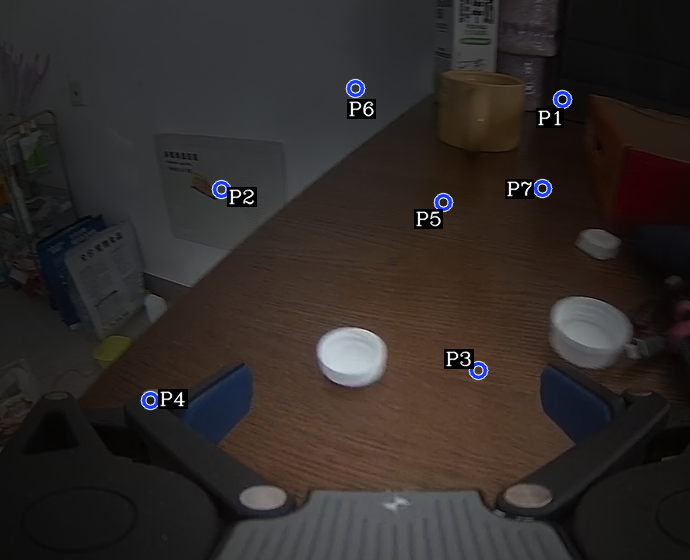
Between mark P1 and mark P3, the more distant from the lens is mark P1.
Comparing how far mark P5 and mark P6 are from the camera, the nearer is mark P5.
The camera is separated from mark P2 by 1117 mm.
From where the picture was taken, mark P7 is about 375 mm away.
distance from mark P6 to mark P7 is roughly 575 mm
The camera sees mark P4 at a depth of 92 mm.
